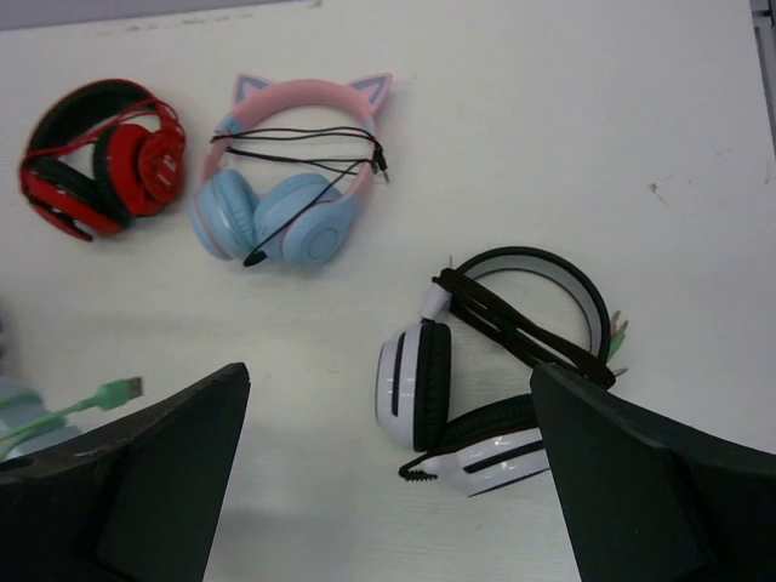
Two boxes are each made to snugly fit one item, the ear cushion at (432, 381) or the headphones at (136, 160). Which box is made for the ear cushion at (432, 381), the smaller box or the bigger box? The smaller box.
If held right in front of the wrist camera, which would block less of the view, the ear cushion at (432, 381) or the headphones? The ear cushion.
If the arm picks up objects in order from the right of the image to the left, which does it grab first, the headband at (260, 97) or the padded ear cup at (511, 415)? The padded ear cup.
If a tool must reach the headband from the side not facing the headphones, is that right or left, from the camera's view? Right.
If a point cloud filter discards everything nearer than a cutoff distance, which of the headband or the padded ear cup could survive while the other is cut? The headband.
If motion from the headphones's position to the padded ear cup's position continued one more equal step, would it end up to the left or right of the padded ear cup? Right.
